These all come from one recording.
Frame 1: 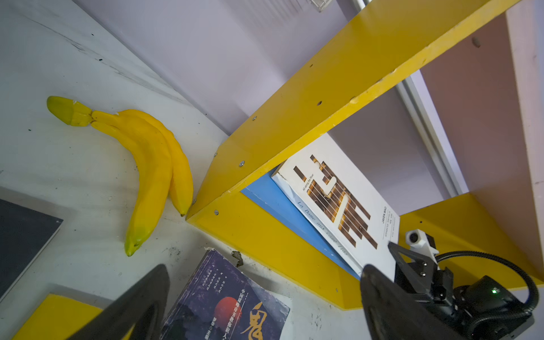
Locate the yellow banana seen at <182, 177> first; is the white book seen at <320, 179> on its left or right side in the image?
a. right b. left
a
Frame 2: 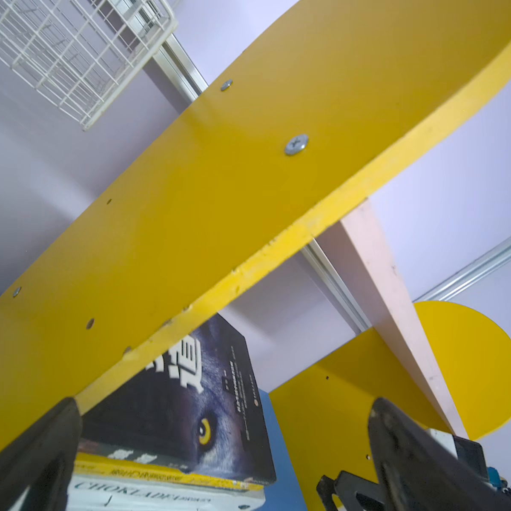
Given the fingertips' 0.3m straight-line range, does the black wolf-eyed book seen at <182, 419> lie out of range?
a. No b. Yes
a
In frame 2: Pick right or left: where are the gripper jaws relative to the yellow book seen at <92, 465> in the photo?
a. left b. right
b
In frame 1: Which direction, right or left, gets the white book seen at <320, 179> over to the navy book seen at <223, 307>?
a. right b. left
b
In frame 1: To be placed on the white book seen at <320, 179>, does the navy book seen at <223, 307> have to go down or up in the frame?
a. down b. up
b
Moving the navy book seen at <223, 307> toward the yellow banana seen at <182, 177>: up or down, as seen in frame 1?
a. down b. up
b
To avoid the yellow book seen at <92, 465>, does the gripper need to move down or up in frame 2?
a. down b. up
b
